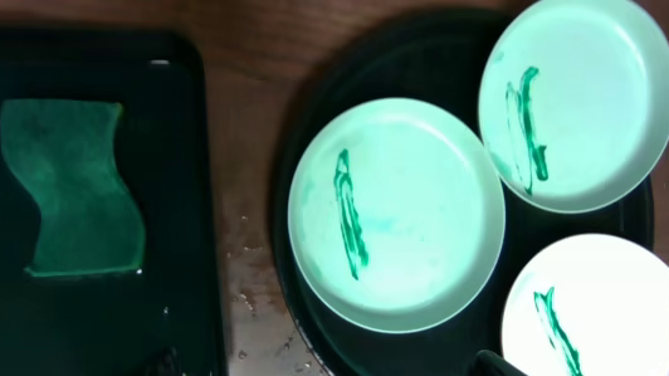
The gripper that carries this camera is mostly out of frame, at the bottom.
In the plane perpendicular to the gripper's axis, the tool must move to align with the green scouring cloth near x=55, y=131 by 17.3 cm to the left and 1.3 cm up.
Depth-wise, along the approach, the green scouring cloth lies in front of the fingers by 18.9 cm.
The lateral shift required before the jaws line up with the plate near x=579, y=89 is 22.8 cm to the right.
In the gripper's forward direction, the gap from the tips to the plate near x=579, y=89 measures 31.2 cm.
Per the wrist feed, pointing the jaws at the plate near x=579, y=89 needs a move up.
